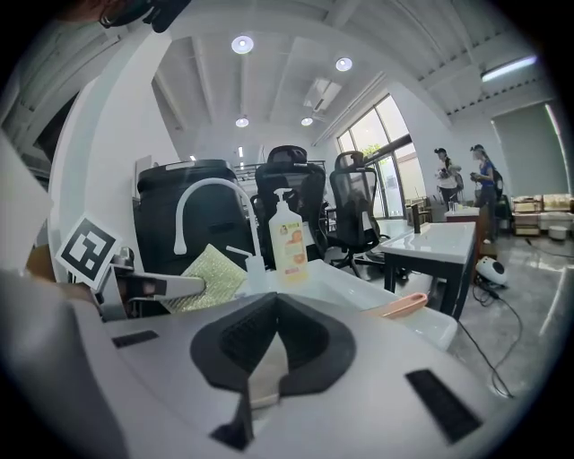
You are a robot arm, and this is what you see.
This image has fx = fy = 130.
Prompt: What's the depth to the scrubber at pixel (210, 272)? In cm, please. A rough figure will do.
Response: 20 cm.

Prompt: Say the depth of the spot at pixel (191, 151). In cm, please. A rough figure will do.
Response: 396 cm.

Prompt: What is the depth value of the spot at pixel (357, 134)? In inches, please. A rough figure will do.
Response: 169 in.

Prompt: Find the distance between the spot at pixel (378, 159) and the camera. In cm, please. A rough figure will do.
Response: 388 cm.

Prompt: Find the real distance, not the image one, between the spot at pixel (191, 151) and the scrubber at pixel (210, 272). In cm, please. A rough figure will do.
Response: 567 cm.

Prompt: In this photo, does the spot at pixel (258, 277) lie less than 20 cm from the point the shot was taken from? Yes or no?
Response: No.

